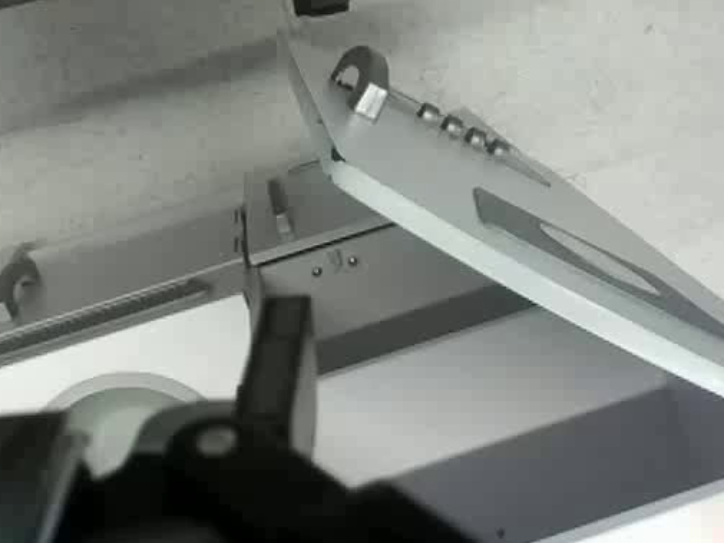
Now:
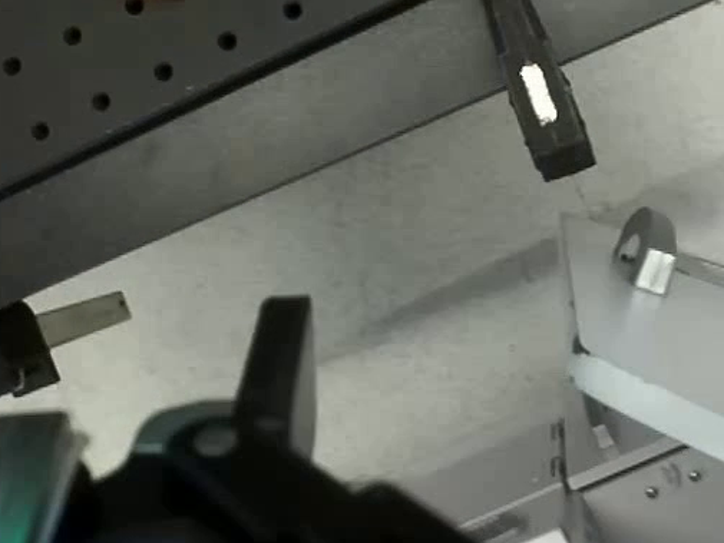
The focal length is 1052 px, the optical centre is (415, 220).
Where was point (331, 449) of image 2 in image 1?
[14, 212]
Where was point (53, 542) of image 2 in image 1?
on the gripper
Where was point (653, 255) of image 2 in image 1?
[371, 88]
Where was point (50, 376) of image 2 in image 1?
out of view
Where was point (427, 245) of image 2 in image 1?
[130, 32]
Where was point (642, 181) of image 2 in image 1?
hidden
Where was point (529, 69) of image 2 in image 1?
out of view
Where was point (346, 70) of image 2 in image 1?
out of view
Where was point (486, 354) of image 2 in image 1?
[175, 142]
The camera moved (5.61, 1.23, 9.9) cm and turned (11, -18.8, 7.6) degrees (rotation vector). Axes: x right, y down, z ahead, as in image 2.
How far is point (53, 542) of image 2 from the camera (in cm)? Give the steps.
Same point in image 1: it moves with the camera, so can't triangulate
Depth ≈ 9.8 cm
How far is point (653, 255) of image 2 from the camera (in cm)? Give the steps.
Same point in image 1: (371, 88)
Lens distortion: small
Without the rotation = (371, 88) rotated by (-11, 18.8, -7.6) degrees = (720, 274)
Parallax in x = 720 − 653 = 67 px
Pixels from centre = 720 − 415 = 305 px
Depth = (focal length × move right − pixels from centre × move ahead) / parallax = (1052 × 5.61 − 305 × 9.9) / 67 = (5901.72 − 3019.5) / 67 = 2882.22 / 67 = 43.0 cm
